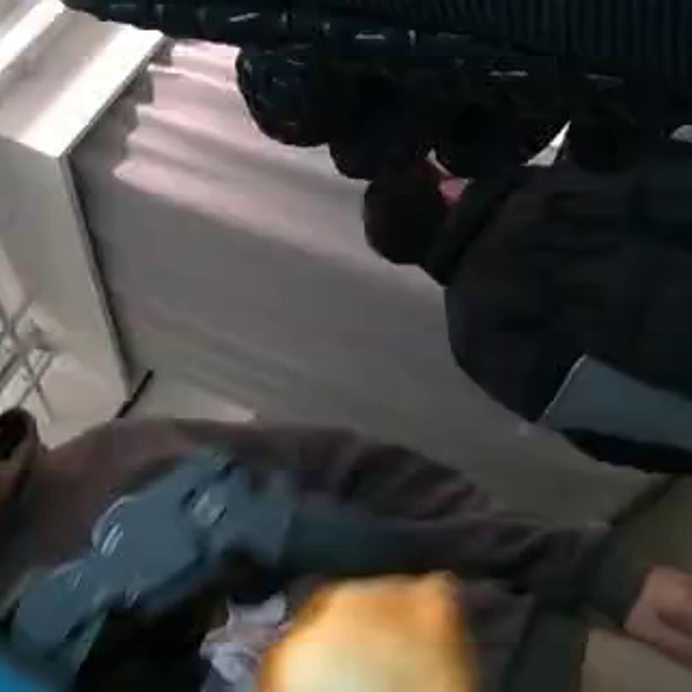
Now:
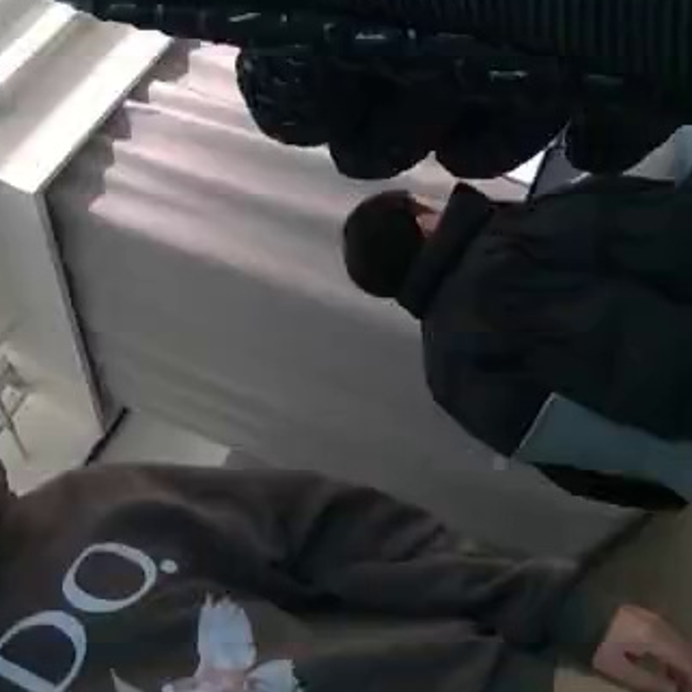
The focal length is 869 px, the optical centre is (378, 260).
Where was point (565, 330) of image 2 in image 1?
[594, 295]
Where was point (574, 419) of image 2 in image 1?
[603, 381]
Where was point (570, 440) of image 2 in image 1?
[598, 404]
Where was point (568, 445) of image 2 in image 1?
[596, 408]
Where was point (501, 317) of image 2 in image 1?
[528, 282]
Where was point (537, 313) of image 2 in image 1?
[565, 278]
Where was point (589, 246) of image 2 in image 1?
[619, 210]
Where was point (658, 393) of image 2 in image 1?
[688, 359]
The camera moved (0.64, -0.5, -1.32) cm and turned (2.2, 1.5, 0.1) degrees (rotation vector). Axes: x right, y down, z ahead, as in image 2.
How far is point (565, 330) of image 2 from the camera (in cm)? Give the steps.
Match in image 1: (594, 295)
Lens distortion: small
Without the rotation = (594, 295) rotated by (-2.2, -1.5, -0.1) degrees = (571, 328)
Shift in x = 571 - 565 = 6 px, too small to triangulate
Depth by eye ~ 135.8 cm
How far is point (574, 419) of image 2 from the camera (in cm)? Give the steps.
Match in image 1: (603, 381)
Lens distortion: small
Without the rotation = (603, 381) rotated by (-2.2, -1.5, -0.1) degrees = (580, 414)
Shift in x = 580 - 574 = 6 px, too small to triangulate
Depth by eye ~ 141.9 cm
